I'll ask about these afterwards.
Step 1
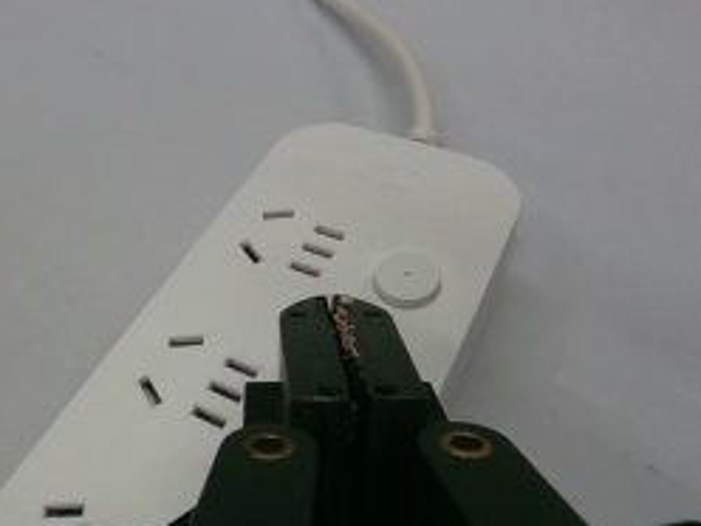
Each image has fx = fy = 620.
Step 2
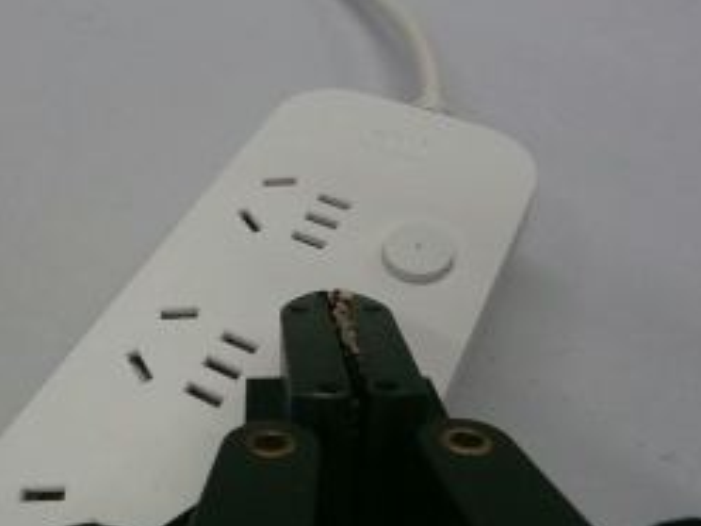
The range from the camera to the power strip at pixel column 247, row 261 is 130 millimeters.
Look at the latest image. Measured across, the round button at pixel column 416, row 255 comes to 14 millimeters.
